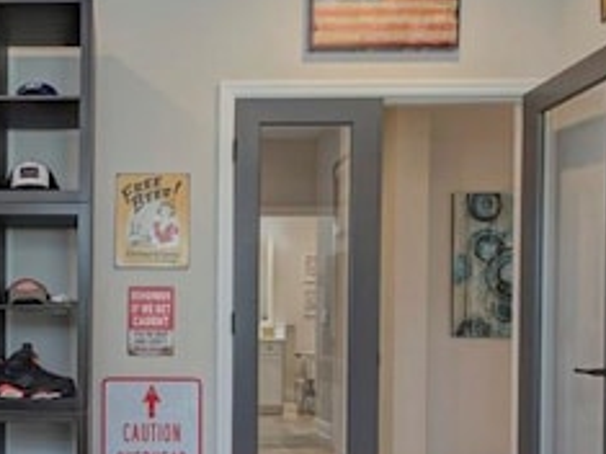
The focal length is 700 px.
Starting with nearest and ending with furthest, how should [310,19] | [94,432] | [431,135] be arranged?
[94,432]
[310,19]
[431,135]

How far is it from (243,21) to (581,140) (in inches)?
54.6

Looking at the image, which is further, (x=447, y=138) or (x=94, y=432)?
(x=447, y=138)

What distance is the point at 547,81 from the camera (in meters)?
3.18

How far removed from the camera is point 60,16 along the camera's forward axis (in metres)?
2.66

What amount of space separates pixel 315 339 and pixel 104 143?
1.27 metres

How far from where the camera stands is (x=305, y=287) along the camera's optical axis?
320cm

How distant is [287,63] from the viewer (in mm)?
3189

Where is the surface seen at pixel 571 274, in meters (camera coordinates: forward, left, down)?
(3.09, -0.98, 0.21)

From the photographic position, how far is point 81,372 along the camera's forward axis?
2378 mm

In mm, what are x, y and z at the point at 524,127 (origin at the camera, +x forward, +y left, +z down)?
(3296, -835, -372)

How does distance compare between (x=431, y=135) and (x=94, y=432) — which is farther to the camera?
(x=431, y=135)

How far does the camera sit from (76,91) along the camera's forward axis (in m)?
2.88

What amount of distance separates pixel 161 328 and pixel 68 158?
819 millimetres

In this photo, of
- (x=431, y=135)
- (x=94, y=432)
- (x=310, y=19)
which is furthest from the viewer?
(x=431, y=135)

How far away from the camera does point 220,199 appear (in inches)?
119

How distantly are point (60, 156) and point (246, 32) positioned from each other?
0.95 metres

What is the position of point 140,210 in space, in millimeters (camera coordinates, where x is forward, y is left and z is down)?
(2939, 695, -75)

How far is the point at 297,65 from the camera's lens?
3.20 meters

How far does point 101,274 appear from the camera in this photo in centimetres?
286

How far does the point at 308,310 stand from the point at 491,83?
47.3 inches

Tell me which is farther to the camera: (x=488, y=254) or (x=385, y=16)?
(x=488, y=254)

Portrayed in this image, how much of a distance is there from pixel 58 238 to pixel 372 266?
1342 mm
